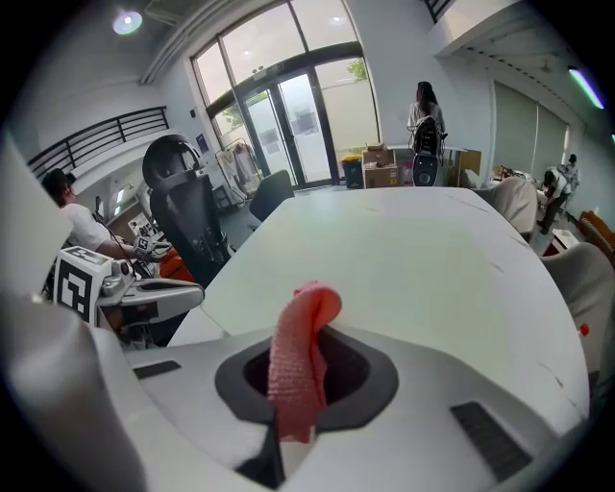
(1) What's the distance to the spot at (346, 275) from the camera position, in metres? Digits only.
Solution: 0.220
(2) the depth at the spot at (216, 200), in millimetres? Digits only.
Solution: 3397
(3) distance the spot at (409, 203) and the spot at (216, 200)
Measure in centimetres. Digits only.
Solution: 432.3
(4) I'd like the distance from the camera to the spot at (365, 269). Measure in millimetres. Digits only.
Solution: 219
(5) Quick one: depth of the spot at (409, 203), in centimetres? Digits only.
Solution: 33.9
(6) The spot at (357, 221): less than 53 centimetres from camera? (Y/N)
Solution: Y
